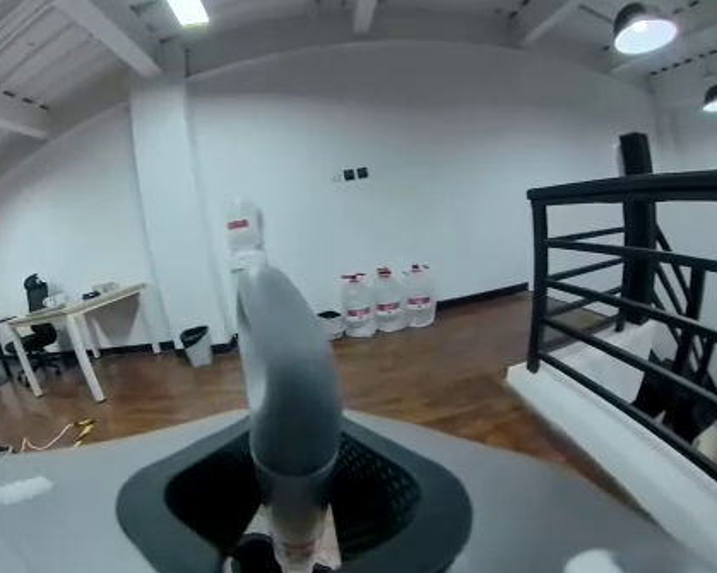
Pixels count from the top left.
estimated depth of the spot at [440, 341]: 2.01 meters
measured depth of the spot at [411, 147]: 2.25 meters
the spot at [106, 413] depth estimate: 1.13 meters
